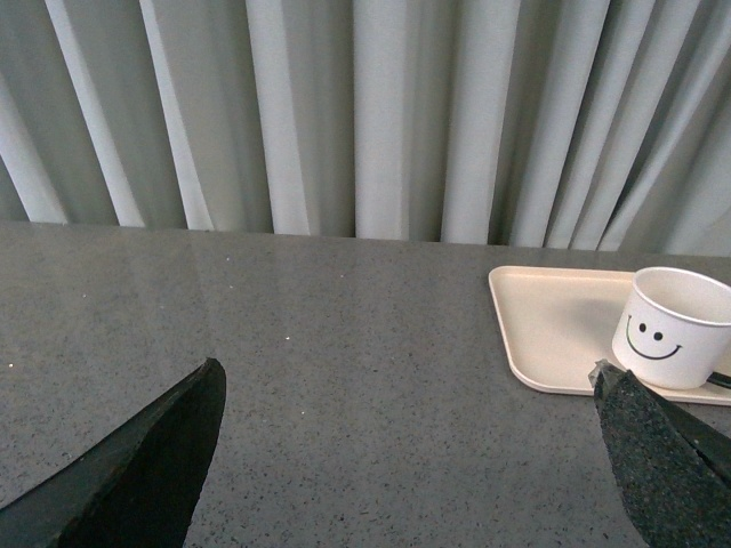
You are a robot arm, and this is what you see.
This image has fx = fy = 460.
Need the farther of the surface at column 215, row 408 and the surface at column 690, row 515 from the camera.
the surface at column 215, row 408

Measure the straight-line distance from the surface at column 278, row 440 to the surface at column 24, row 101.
62.2 centimetres

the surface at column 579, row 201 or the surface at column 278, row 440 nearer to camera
the surface at column 278, row 440

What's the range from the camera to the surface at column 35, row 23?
59.0 centimetres

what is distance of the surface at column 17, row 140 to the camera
65.7 centimetres

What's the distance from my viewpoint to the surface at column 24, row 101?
63.9 centimetres

